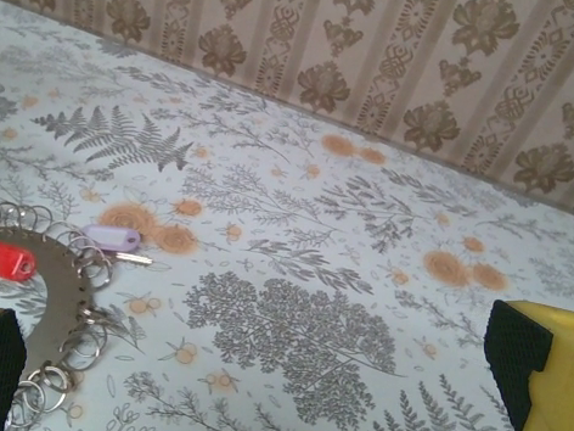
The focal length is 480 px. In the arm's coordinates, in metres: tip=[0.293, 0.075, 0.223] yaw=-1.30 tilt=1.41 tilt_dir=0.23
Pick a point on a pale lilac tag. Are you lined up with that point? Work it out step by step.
Pale lilac tag: pixel (110, 238)
Going straight down, the gripper lands: below the image
Offset right in the image ≈ -0.065 m
Offset up in the image ≈ 0.202 m
Image right, in the arm's axes = (cos(yaw), sin(yaw)) = (cos(-1.30), sin(-1.30)) = (0.267, -0.964)
Image up, in the arm's axes = (-sin(yaw), cos(yaw)) = (0.964, 0.267)
Move = offset right · image right + offset up · image up = -0.065 · (0.267, -0.964) + 0.202 · (0.964, 0.267) = (0.177, 0.117) m
New position = tip + move = (0.293, 0.075) + (0.177, 0.117) = (0.470, 0.192) m
Length of the move = √(0.177² + 0.117²) = 0.212 m
Lined up (within 0.02 m)? 0.212 ≥ 0.02, so no
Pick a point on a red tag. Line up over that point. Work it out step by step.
Red tag: pixel (3, 258)
Going straight down, the gripper lands: below the image
Offset right in the image ≈ -0.131 m
Offset up in the image ≈ 0.169 m
Image right, in the arm's axes = (cos(yaw), sin(yaw)) = (cos(-1.30), sin(-1.30)) = (0.267, -0.964)
Image up, in the arm's axes = (-sin(yaw), cos(yaw)) = (0.964, 0.267)
Move = offset right · image right + offset up · image up = -0.131 · (0.267, -0.964) + 0.169 · (0.964, 0.267) = (0.128, 0.171) m
New position = tip + move = (0.293, 0.075) + (0.128, 0.171) = (0.421, 0.246) m
Length of the move = √(0.128² + 0.171²) = 0.214 m
Lined up before the move (within 0.02 m)? 0.214 ≥ 0.02, so no
